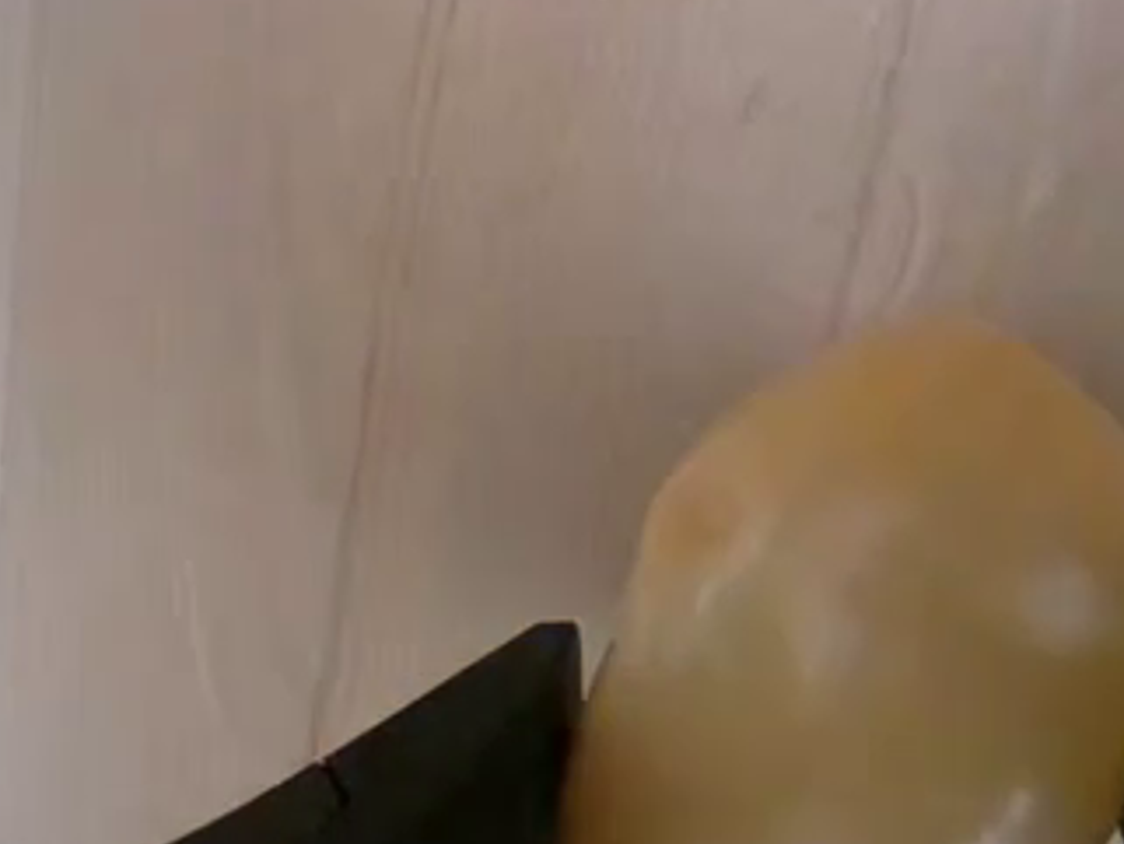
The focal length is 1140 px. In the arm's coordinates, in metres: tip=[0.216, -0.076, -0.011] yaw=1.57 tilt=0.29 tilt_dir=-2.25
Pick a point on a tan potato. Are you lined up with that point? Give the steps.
Tan potato: at (877, 667)
Going straight down, the gripper lands at: (816, 671)
Gap right in the picture ≈ 0.009 m
Gap up in the picture ≈ 0.011 m
Picture right, in the arm's axes = (cos(yaw), sin(yaw)) = (cos(1.57), sin(1.57)) = (0.001, 1.000)
Picture up, in the arm's axes = (-sin(yaw), cos(yaw)) = (-1.000, 0.001)
Move = gap right · picture right + gap up · picture up = 0.009 · (0.001, 1.000) + 0.011 · (-1.000, 0.001) = (-0.011, 0.009) m
Target = tip + move = (0.216, -0.076) + (-0.011, 0.009) = (0.205, -0.067) m
Distance to move = √((-0.011)² + 0.009²) = 0.014 m
Lined up (within 0.02 m)? 0.014 < 0.02, so yes
